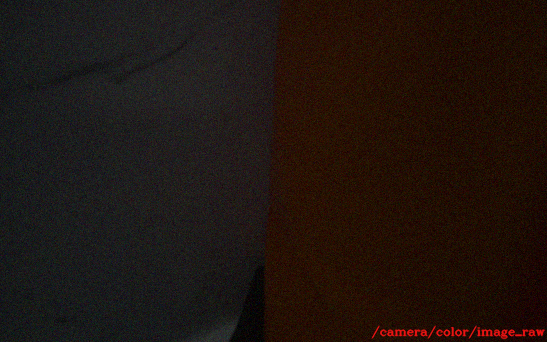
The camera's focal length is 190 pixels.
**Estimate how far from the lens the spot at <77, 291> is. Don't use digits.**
seven centimetres

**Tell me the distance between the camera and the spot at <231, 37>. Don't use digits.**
eight centimetres

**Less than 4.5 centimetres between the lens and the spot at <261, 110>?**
no

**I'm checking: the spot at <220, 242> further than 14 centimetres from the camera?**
no

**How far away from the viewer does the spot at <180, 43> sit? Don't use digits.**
seven centimetres

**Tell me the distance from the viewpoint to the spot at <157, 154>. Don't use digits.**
seven centimetres

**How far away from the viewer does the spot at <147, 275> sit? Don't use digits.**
eight centimetres

